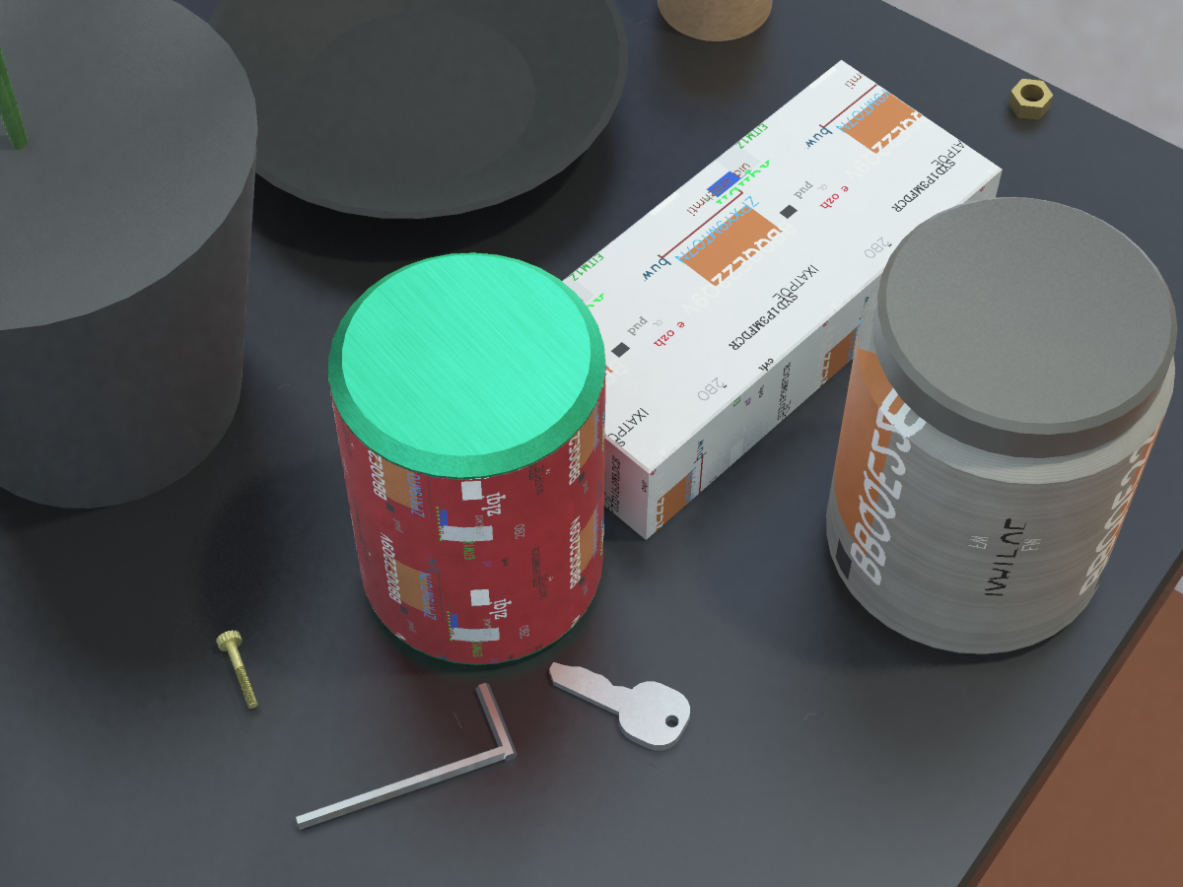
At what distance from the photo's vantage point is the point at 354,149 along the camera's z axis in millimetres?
759

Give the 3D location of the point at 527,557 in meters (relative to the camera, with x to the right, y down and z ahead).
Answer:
(-0.018, 0.031, 0.601)

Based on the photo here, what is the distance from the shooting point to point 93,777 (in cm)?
63.0

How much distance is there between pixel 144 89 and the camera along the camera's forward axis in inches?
24.37

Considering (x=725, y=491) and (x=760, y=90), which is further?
(x=760, y=90)

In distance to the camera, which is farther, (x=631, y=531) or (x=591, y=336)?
(x=631, y=531)

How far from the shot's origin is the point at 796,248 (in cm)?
69.0

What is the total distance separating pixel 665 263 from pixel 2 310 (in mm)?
211

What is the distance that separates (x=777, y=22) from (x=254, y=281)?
8.56 inches

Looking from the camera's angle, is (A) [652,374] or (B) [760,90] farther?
(B) [760,90]

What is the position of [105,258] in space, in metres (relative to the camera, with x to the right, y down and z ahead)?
(-0.130, -0.050, 0.585)

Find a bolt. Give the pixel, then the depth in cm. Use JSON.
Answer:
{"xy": [231, 647], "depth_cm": 64.8}

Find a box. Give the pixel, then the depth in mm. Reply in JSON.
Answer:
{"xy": [757, 282], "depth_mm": 682}

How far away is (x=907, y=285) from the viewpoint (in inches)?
22.85

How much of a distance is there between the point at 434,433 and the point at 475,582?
6.0 centimetres

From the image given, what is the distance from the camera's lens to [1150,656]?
4.864ft

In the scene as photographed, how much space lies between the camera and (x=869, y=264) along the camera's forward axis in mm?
686

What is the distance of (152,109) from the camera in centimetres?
61.5

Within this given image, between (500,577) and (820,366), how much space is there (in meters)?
0.147
